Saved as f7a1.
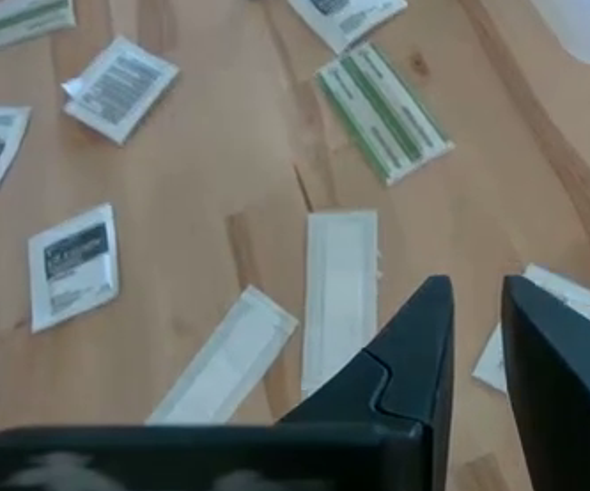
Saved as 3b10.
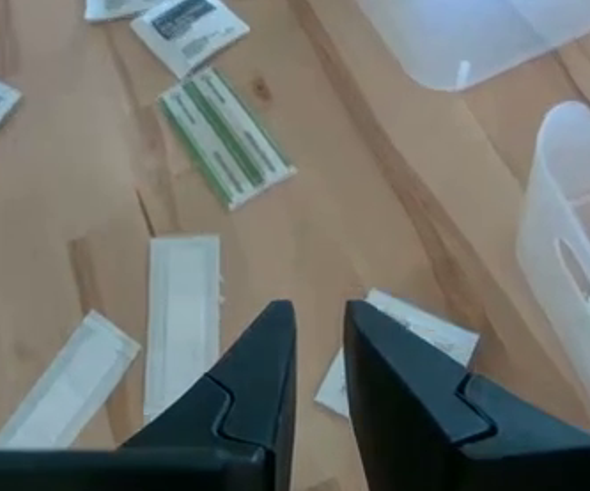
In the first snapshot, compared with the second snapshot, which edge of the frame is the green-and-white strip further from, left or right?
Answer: left
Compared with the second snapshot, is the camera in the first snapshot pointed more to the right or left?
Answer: left
